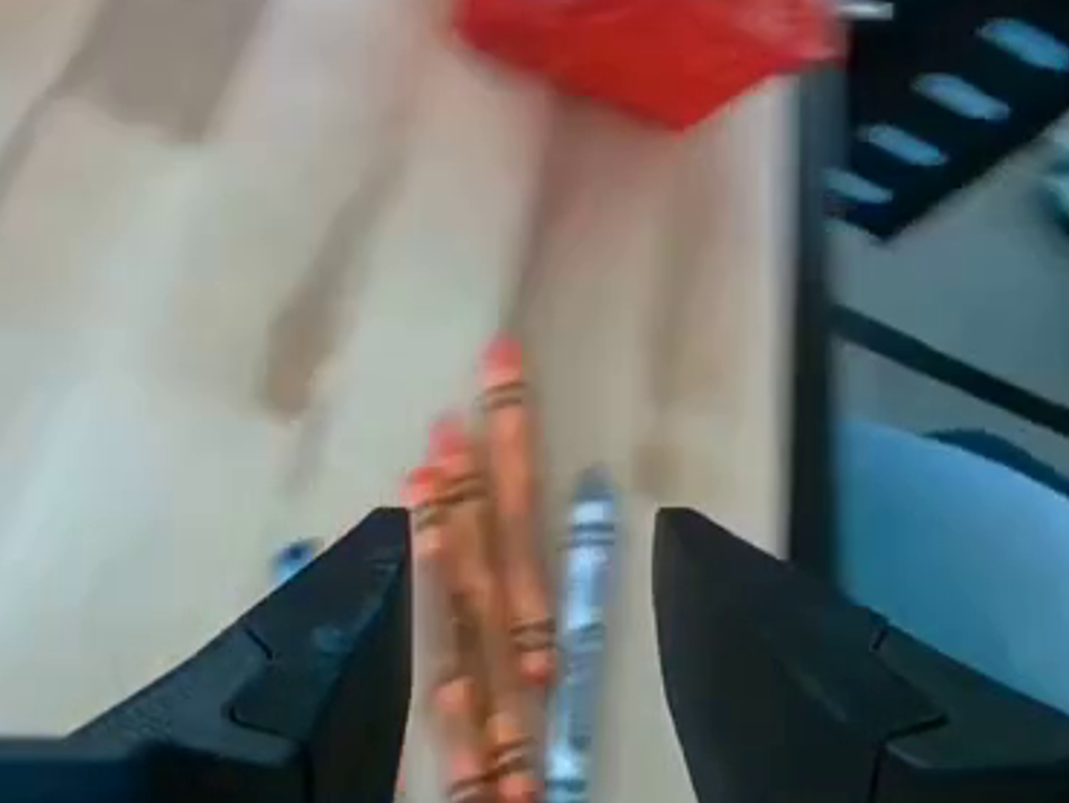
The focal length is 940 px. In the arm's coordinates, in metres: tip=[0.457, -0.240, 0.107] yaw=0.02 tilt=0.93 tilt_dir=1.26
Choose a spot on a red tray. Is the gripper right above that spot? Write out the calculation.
Red tray: pixel (641, 36)
Where the gripper would land: (304, 718)
Error right in the image ≈ 0.073 m
Error up in the image ≈ 0.188 m
Image right, in the arm's axes = (cos(yaw), sin(yaw)) = (cos(0.02), sin(0.02)) = (1.000, 0.020)
Image up, in the arm's axes = (-sin(yaw), cos(yaw)) = (-0.020, 1.000)
Move = error right × image right + error up × image up = 0.073 × (1.000, 0.020) + 0.188 × (-0.020, 1.000) = (0.069, 0.189) m
Goal = tip + move = (0.457, -0.240) + (0.069, 0.189) = (0.526, -0.051) m
Length of the move = √(0.069² + 0.189²) = 0.201 m
Lined up (within 0.02 m)? 0.201 ≥ 0.02, so no
